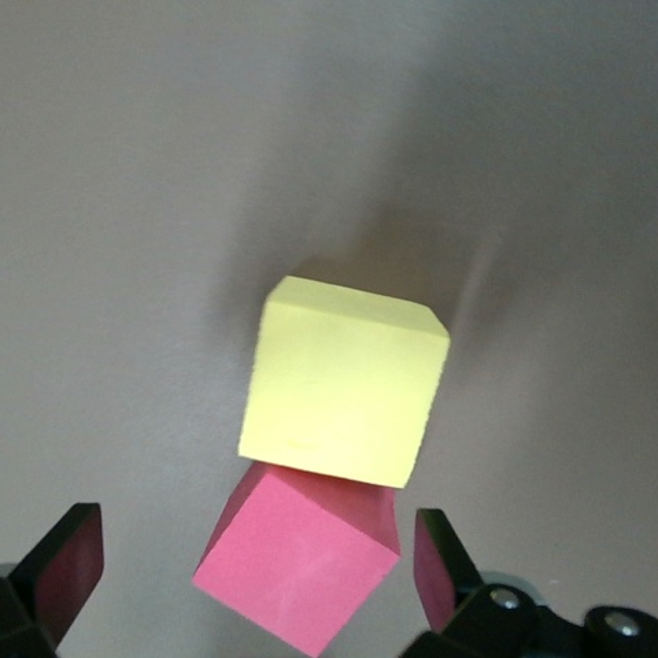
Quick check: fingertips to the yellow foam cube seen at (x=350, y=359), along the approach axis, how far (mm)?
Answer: 22 millimetres
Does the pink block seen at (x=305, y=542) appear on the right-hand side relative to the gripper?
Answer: Yes
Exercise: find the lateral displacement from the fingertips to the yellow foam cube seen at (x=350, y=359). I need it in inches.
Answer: Right by 1.2 inches
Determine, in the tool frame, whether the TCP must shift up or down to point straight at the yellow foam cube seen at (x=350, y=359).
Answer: Up
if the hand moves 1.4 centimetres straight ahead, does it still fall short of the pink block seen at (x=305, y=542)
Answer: Yes
